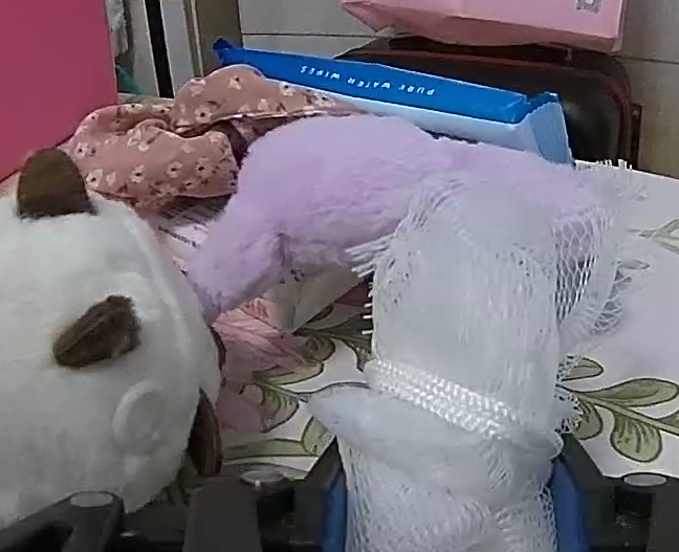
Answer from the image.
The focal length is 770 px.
Query: Which sits in front relative to the camera, the surface at column 31, row 249 or the surface at column 425, row 464?
Result: the surface at column 425, row 464
Query: Is the surface at column 354, row 256 farther from the camera than the surface at column 368, row 517?
Result: yes
Query: Give me the depth of the surface at column 244, row 548.
Result: 8.1 centimetres
Query: Need depth of the surface at column 9, row 471 from the camera.
Result: 14.2 centimetres
